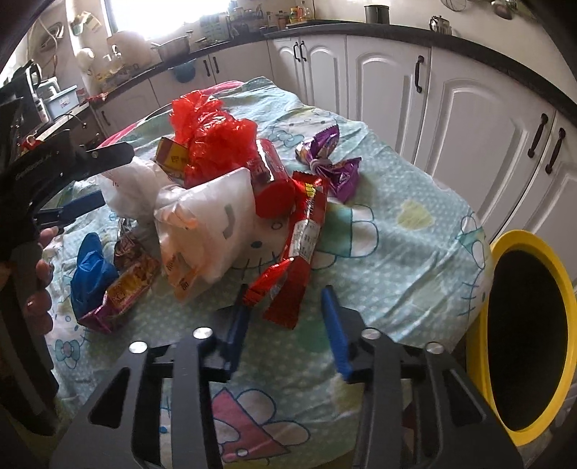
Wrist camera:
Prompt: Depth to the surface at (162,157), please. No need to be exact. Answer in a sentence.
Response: It's roughly 16 centimeters from the lens.

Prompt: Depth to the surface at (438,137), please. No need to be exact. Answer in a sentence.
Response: It's roughly 52 centimeters from the lens.

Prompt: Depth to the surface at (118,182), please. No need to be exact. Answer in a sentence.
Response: It's roughly 14 centimeters from the lens.

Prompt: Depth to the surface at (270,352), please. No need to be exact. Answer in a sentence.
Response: It's roughly 11 centimeters from the lens.

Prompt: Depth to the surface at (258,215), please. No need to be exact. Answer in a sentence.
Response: It's roughly 15 centimeters from the lens.

